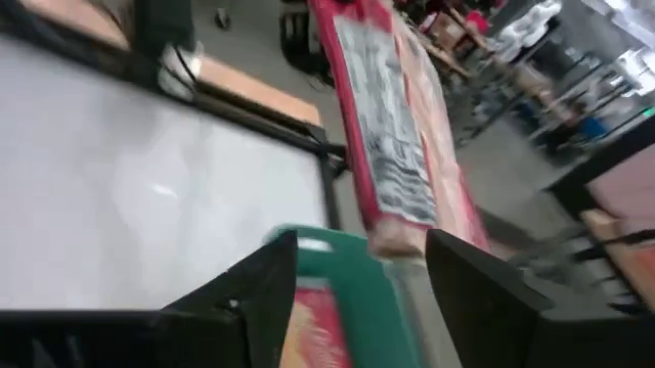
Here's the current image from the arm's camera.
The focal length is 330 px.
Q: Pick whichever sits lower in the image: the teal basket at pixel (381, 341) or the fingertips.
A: The teal basket at pixel (381, 341).
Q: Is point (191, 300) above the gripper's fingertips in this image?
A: No.
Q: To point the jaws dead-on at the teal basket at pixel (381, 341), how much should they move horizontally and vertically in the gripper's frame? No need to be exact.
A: 2 inches right, 11 inches down.
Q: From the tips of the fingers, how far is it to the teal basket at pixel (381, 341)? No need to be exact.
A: 14 inches.
